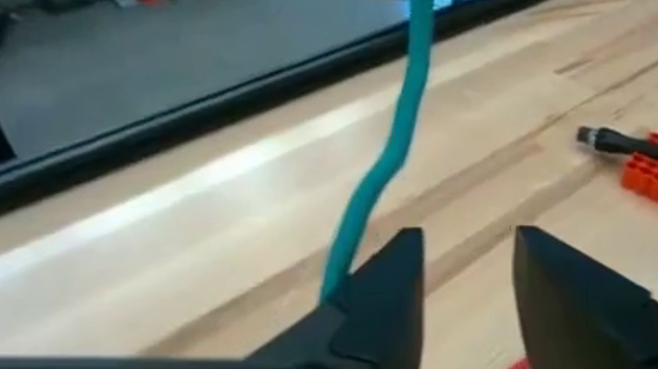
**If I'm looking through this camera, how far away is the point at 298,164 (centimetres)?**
In camera coordinates, the point at 298,164 has a depth of 35.5 centimetres.

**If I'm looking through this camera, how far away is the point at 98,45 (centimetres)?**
In camera coordinates, the point at 98,45 has a depth of 251.8 centimetres.

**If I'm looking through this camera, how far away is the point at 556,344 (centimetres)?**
In camera coordinates, the point at 556,344 has a depth of 7.7 centimetres.

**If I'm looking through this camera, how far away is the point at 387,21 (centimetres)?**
In camera coordinates, the point at 387,21 has a depth of 245.5 centimetres.

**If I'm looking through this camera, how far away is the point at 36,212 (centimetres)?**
In camera coordinates, the point at 36,212 has a depth of 34.5 centimetres.

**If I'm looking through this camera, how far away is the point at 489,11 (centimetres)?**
In camera coordinates, the point at 489,11 has a depth of 49.0 centimetres.

